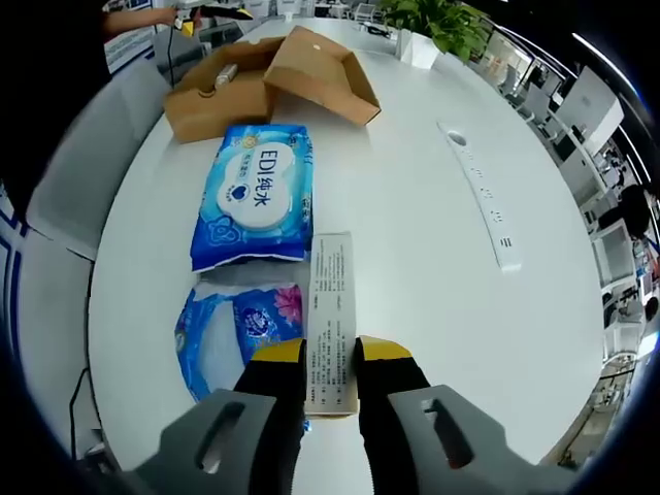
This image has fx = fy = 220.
**Question:** Depth reading at the spot at (470, 84)?
Options: 54 cm | 79 cm | 174 cm | 117 cm
**Answer:** 54 cm

**Question:** Next: depth of the spot at (462, 164) minus depth of the spot at (438, 255).
Options: 12 cm | 21 cm | 7 cm | 4 cm
**Answer:** 7 cm

**Question:** how far apart the spot at (249, 103) and the spot at (438, 255)
Options: 30 cm | 19 cm | 11 cm
**Answer:** 30 cm

**Question:** Depth of the spot at (356, 134) from the viewer?
Options: 63 cm | 29 cm
**Answer:** 29 cm

**Question:** Tell me how far into the scene the spot at (249, 103) sits, measured from the camera.
Options: 23 cm | 42 cm
**Answer:** 23 cm

**Question:** Which one is more distant from the lens: the spot at (321, 390) or the spot at (401, 206)?
Options: the spot at (321, 390) | the spot at (401, 206)
**Answer:** the spot at (401, 206)

